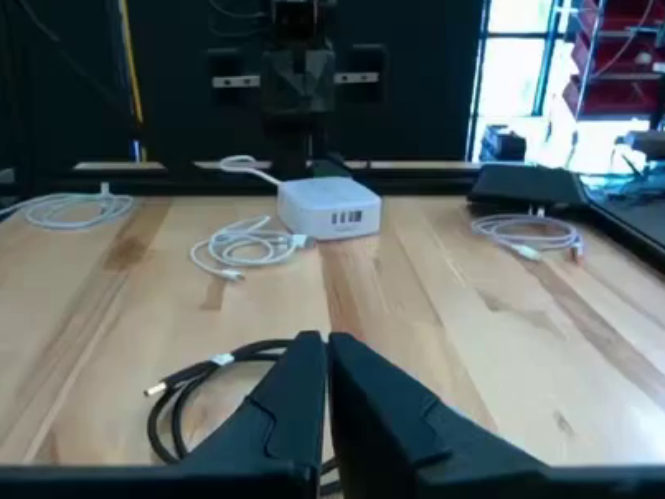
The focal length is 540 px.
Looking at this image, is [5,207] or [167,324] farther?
[5,207]

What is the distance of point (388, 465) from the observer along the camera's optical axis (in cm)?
6.5

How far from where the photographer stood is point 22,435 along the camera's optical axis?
1.017 feet

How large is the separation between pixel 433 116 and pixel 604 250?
89.5 centimetres

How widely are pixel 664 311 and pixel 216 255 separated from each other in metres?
0.415

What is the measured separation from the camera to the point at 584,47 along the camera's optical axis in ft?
12.038

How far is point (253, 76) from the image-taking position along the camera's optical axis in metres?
0.545

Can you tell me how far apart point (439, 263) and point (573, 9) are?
12.089ft

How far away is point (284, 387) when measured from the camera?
0.255 ft

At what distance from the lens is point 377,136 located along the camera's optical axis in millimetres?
1401

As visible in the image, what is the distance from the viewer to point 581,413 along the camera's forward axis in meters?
0.357

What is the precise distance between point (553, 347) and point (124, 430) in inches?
12.54

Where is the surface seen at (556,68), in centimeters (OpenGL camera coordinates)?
(148.0, 119.7, -373.3)

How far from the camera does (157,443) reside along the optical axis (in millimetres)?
304

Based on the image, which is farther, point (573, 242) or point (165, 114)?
point (165, 114)

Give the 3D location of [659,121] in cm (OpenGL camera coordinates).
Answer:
(211.5, 82.8, -369.8)

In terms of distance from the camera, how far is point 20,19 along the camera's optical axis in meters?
0.652

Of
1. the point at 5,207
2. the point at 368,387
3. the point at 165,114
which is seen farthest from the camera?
the point at 165,114

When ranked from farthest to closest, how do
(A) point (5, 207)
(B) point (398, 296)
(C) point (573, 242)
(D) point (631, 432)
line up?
(A) point (5, 207) > (C) point (573, 242) > (B) point (398, 296) > (D) point (631, 432)

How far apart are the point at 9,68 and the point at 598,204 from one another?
0.749m

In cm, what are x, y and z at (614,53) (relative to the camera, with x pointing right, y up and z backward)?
(180.3, 125.3, -364.0)

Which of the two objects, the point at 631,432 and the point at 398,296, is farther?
the point at 398,296

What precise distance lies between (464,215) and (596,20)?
3504 millimetres
